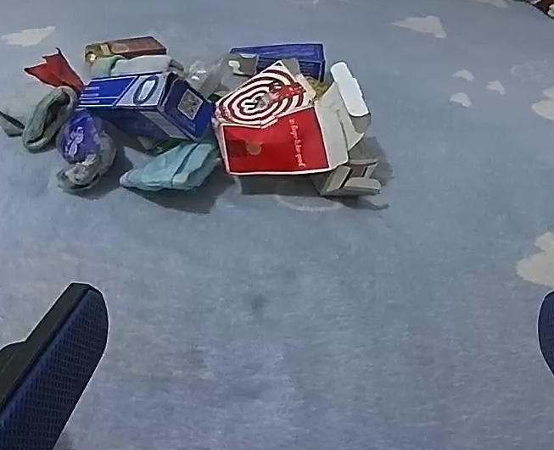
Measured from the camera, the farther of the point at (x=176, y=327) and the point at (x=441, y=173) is the point at (x=441, y=173).
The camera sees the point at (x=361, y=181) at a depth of 390 mm.
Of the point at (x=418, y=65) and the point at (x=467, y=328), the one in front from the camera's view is the point at (x=467, y=328).
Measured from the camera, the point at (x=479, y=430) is 263 mm away.
